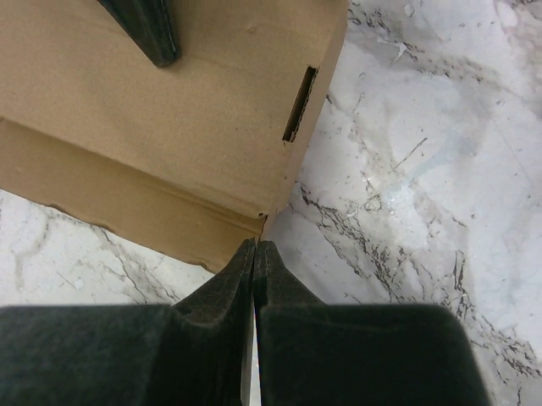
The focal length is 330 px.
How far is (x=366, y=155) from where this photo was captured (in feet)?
0.58

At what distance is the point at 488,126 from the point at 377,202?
67 millimetres

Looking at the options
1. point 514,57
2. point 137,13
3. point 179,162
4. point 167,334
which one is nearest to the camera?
point 167,334

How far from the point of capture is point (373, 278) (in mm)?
182

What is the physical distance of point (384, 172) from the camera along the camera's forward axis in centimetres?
17.7

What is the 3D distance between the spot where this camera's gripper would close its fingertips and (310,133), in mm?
65

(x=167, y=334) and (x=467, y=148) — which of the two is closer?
(x=167, y=334)

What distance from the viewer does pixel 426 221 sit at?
0.18 meters

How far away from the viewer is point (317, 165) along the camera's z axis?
0.598ft

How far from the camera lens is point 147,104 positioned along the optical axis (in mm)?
136

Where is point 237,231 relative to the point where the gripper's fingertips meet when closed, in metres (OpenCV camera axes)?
(-0.012, -0.004, 0.027)

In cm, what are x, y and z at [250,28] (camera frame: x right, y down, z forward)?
(-0.9, -6.9, 12.9)

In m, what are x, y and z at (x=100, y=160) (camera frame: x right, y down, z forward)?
(-0.093, -0.024, 0.178)

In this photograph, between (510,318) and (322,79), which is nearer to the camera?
(322,79)

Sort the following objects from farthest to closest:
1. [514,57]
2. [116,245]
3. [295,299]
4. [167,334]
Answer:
[116,245] → [514,57] → [295,299] → [167,334]

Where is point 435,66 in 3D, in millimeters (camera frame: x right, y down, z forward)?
(84, -71, 169)

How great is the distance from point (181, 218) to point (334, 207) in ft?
0.27

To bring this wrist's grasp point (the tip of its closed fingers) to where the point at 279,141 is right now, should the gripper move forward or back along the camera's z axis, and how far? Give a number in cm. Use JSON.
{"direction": "back", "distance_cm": 1.9}

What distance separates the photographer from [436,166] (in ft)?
0.57

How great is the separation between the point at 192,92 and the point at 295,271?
0.357ft

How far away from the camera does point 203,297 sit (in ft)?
0.27

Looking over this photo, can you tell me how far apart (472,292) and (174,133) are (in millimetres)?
169

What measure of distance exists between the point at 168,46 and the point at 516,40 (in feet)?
0.55

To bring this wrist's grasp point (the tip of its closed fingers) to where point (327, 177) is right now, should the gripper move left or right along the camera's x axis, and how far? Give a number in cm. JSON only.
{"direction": "right", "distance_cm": 3.7}

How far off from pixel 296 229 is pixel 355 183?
4.0 centimetres

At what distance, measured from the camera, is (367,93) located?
17.5 centimetres

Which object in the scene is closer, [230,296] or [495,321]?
[230,296]
